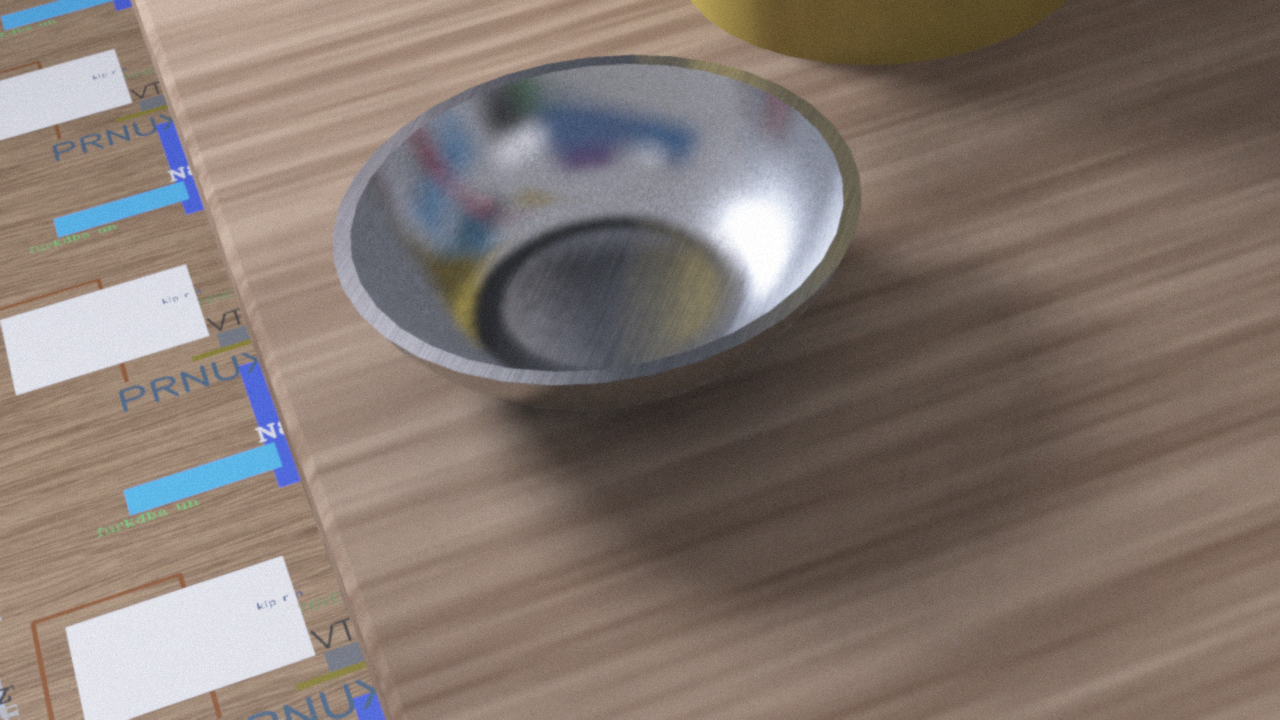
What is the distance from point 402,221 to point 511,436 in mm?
47

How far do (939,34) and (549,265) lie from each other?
96 millimetres

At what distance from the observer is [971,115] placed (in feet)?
1.315

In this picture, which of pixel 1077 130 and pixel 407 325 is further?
pixel 1077 130

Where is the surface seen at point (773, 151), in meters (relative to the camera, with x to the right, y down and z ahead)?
(0.024, -0.037, 0.371)

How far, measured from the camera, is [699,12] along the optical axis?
0.437 metres

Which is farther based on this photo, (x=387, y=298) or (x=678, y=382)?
(x=387, y=298)

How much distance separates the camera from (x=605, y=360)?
0.353 metres

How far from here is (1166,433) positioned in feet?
1.092

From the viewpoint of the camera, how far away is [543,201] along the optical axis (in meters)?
0.384

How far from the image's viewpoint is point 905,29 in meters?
0.411

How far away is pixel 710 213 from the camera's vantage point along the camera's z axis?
0.377m

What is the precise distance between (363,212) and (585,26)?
0.316 feet

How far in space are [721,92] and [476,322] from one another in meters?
0.061

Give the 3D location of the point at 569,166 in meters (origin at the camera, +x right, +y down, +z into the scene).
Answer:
(-0.013, -0.035, 0.385)

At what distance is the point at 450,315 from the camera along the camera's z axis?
1.191ft

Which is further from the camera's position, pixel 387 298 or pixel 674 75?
pixel 674 75
